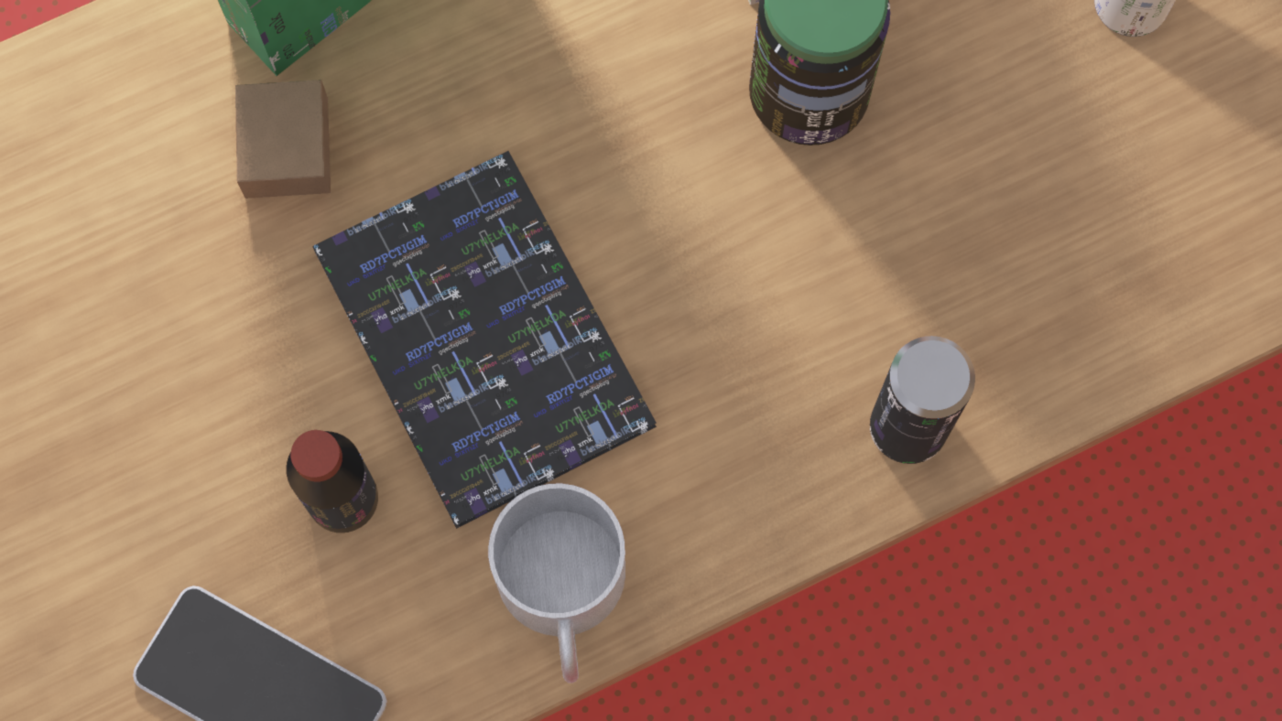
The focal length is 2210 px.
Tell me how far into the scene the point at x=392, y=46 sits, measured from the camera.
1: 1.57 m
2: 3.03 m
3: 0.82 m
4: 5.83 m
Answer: 1
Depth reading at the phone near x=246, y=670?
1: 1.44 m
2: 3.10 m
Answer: 1
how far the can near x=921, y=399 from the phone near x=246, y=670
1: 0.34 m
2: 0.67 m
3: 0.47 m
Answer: 3
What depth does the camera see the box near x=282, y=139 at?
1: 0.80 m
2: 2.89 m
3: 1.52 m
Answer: 3
